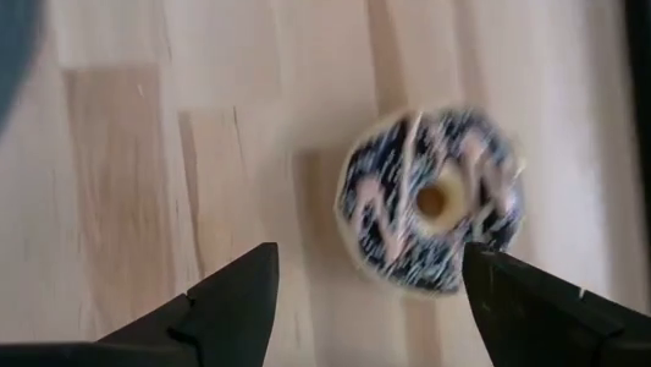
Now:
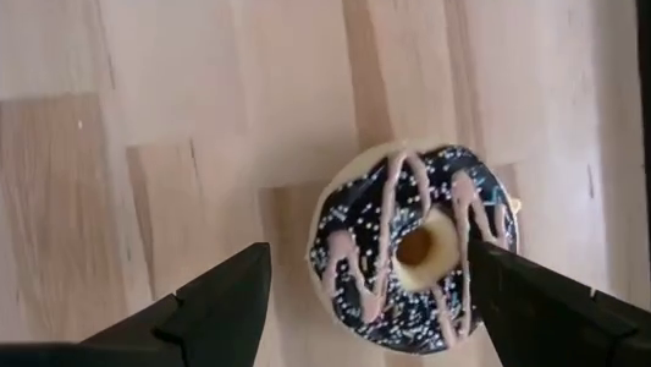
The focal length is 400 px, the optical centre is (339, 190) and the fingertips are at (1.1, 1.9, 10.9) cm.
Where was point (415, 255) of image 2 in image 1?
[431, 208]
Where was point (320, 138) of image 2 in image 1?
[345, 108]
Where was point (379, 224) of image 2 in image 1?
[400, 172]
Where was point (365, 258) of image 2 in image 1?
[389, 202]
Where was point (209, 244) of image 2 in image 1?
[247, 199]
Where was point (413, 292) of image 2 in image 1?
[429, 237]
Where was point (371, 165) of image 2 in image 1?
[393, 123]
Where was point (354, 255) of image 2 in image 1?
[379, 197]
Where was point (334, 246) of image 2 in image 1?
[361, 190]
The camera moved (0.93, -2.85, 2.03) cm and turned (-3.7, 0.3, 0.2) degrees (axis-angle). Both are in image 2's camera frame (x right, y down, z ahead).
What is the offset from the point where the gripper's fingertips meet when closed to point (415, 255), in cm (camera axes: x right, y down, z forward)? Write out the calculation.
Match in image 1: (431, 208)
Lens distortion: small
Corrected for the turn = (431, 208) rotated by (3.7, -0.3, -0.2) degrees = (429, 182)
Shift in y = 182 - 255 = -73 px
Pixels from centre = 182 - 190 = -8 px
Depth = (focal length · move down - pixels from centre · move ahead) / shift = (400 · (-2.85) - (-8) · 2.03) / (-73) = (-1140 - (-16.24)) / (-73) = -1123.76 / (-73) = 15.4 cm
Right of the camera = (x - centre x) · depth / focal length = (415 - 339) · 15.4 / 400 = 2.9 cm
Down from the camera = (y - centre y) · depth / focal length = (255 - 190) · 15.4 / 400 = 2.5 cm
Offset = (right, down, depth) - fingertips = (2.9, 2.5, 15.4) - (1.1, 1.9, 10.9) = (1.8, 0.6, 4.5) cm
If I closed now, would that point be between the fingertips? no
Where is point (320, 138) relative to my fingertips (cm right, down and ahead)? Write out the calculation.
Match in image 1: (345, 108)
Lens distortion: small
Corrected for the turn = (345, 108) rotated by (3.7, -0.3, -0.2) degrees = (343, 81)
Shift in y = 81 - 138 = -57 px
Pixels from centre = 81 - 190 = -109 px
Depth = (focal length · move down - pixels from centre · move ahead) / shift = (400 · (-2.85) - (-109) · 2.03) / (-57) = (-1140 - (-221.27)) / (-57) = -918.73 / (-57) = 16.1 cm
Right of the camera = (x - centre x) · depth / focal length = (320 - 339) · 16.1 / 400 = -0.8 cm
Down from the camera = (y - centre y) · depth / focal length = (138 - 190) · 16.1 / 400 = -2.1 cm
Offset = (right, down, depth) - fingertips = (-0.8, -2.1, 16.1) - (1.1, 1.9, 10.9) = (-1.9, -4.0, 5.2) cm
If I closed now, would that point be between the fingertips? no
